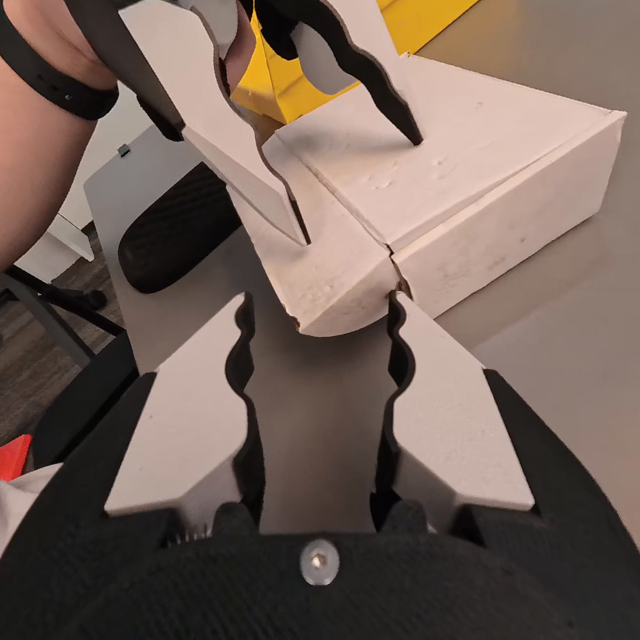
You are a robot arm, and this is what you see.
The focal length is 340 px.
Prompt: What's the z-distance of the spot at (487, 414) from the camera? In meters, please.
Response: ~0.078 meters.

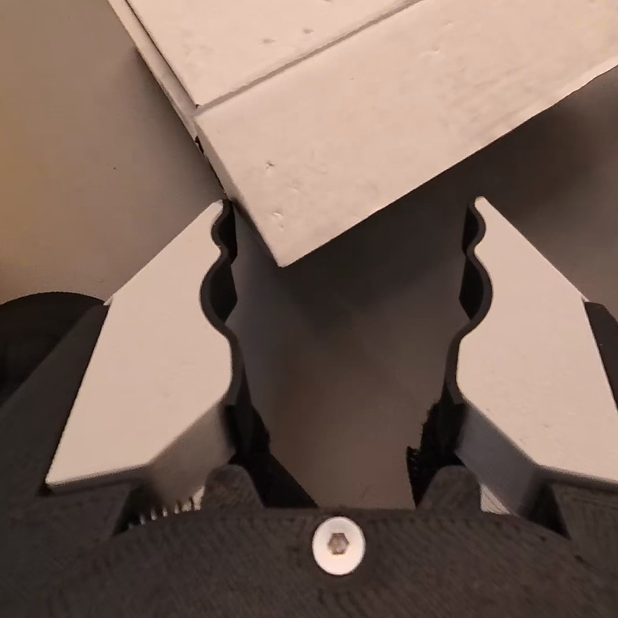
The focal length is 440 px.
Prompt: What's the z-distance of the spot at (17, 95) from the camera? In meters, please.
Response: ~0.201 meters.

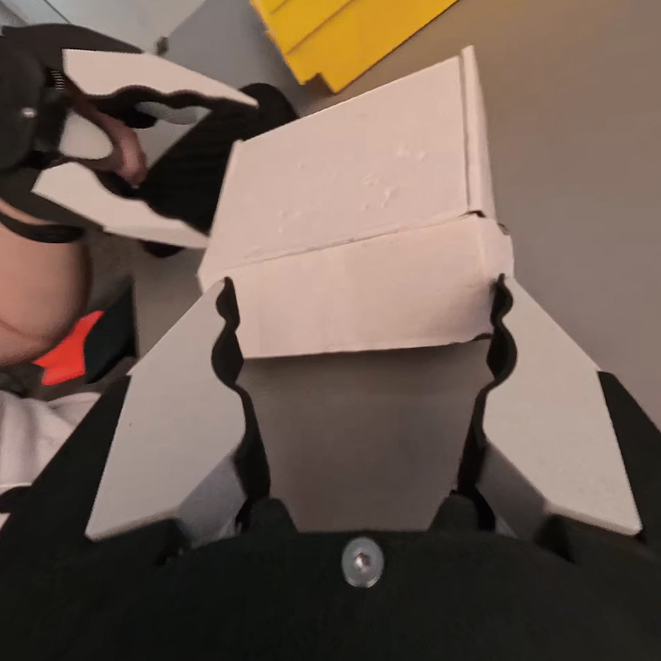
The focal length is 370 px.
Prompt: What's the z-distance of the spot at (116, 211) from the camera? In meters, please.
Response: ~0.224 meters.

